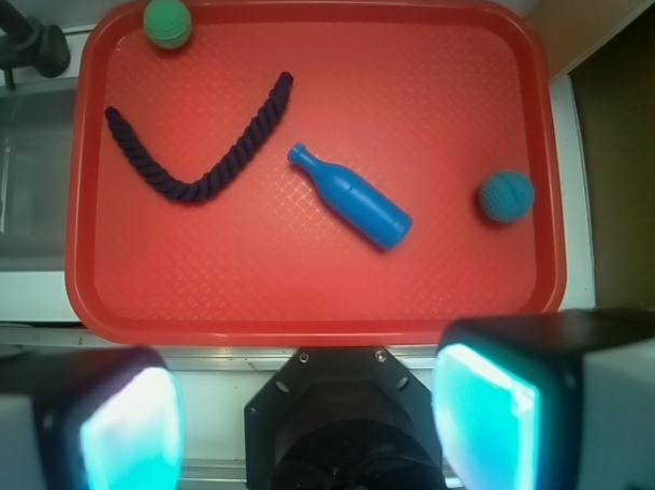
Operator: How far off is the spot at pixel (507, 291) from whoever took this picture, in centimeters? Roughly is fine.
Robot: 30 cm.
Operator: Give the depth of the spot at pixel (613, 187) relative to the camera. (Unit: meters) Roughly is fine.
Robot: 0.28 m.
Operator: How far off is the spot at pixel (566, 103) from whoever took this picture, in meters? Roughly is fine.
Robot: 0.32 m.
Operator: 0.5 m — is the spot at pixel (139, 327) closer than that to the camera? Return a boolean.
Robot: True
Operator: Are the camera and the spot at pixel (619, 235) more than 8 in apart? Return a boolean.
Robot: True
